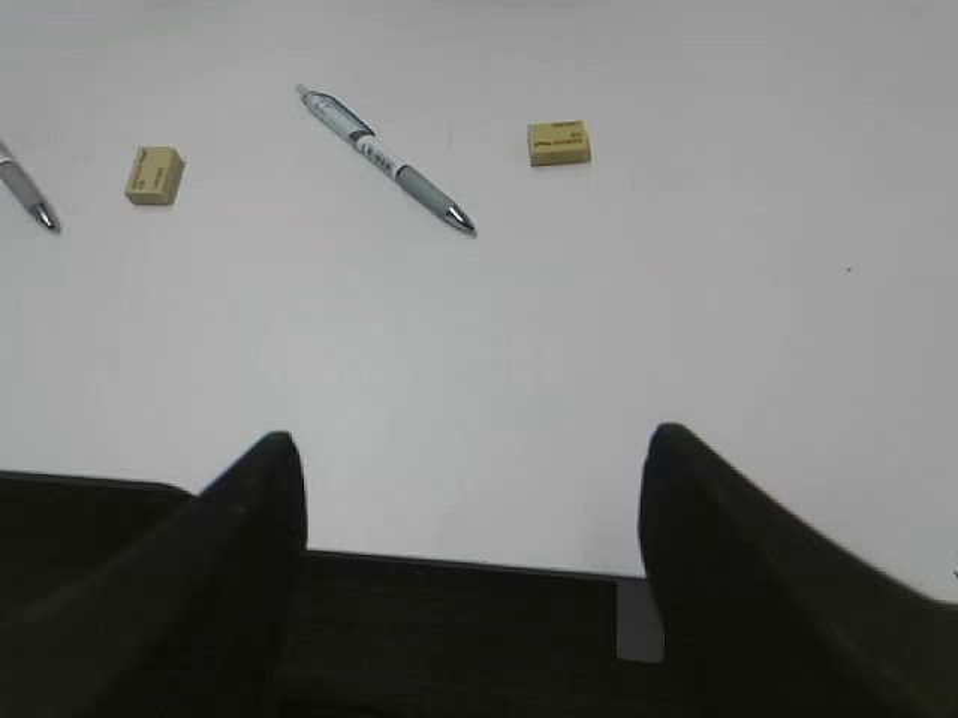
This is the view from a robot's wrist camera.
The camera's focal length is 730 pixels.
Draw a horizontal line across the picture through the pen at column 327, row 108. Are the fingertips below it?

yes

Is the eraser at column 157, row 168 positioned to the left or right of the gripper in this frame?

left

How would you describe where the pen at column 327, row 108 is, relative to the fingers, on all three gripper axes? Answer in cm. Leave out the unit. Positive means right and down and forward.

(-7.9, -1.4, 34.5)

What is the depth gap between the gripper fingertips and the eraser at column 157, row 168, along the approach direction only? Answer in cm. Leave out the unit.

31.4

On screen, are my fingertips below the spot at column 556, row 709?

no

